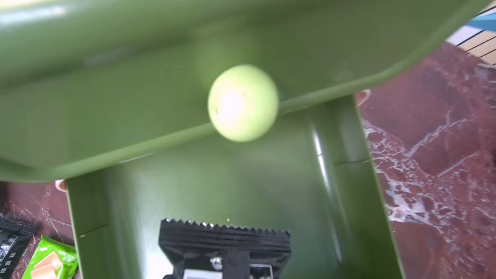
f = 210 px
<question>Can I get the width of the round pale green knob? Tell me briefly.</question>
<answer>Roughly 23 mm.</answer>
<question>At what distance from the camera does the round pale green knob appear? Tell me briefly.</question>
<answer>65 mm.</answer>
